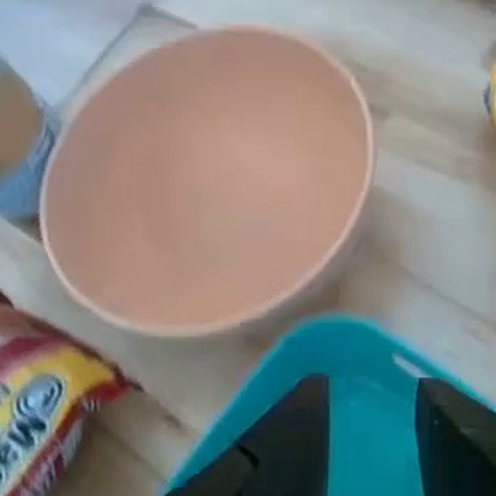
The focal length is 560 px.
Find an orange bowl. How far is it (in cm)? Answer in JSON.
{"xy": [210, 174], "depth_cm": 30.1}
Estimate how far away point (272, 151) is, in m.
0.293
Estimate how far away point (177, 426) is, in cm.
27.9
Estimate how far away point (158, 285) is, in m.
0.277
